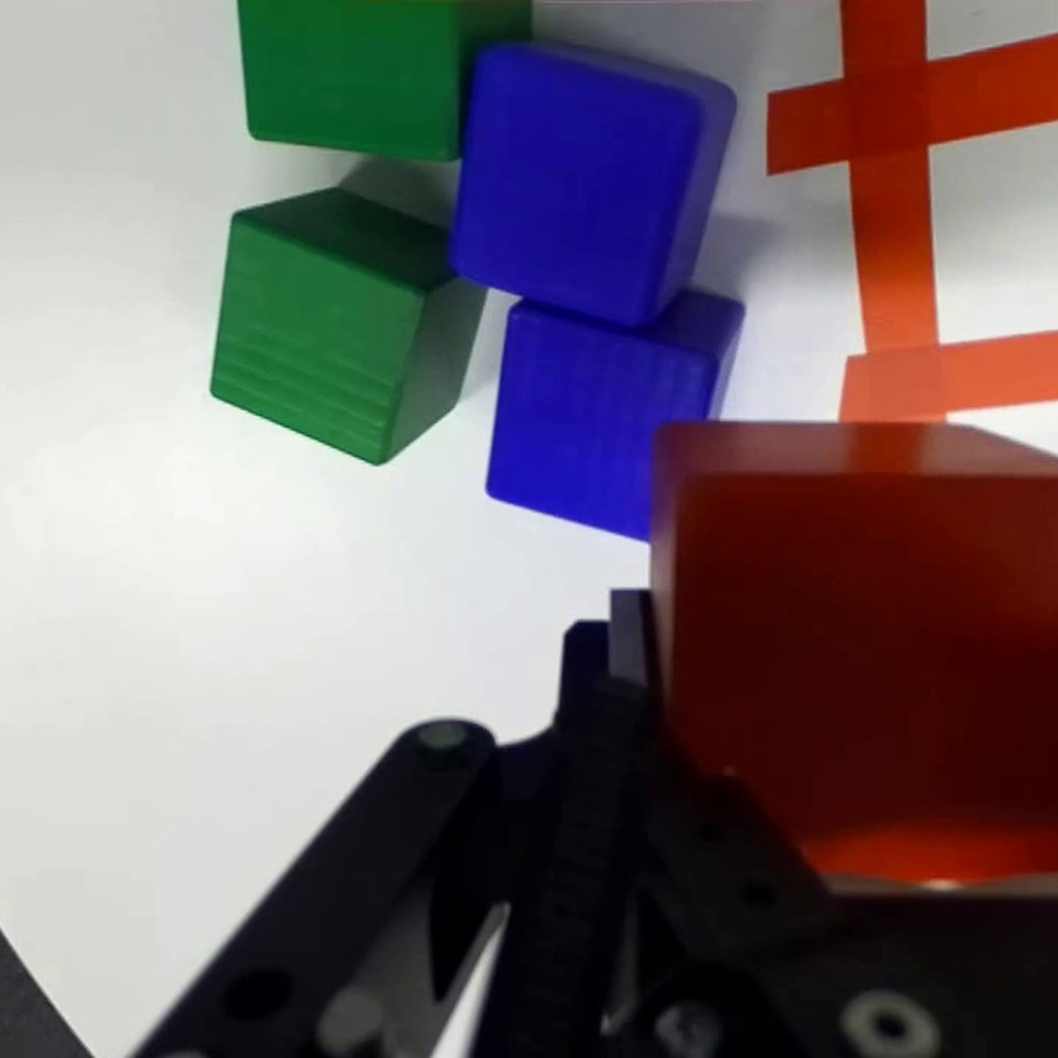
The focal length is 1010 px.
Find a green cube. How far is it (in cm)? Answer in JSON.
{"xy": [347, 303], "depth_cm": 23.4}
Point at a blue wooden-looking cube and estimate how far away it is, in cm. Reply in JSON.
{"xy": [595, 141], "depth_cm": 20.5}
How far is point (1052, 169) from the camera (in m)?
0.23
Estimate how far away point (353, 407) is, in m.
0.25
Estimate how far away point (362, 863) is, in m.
0.10
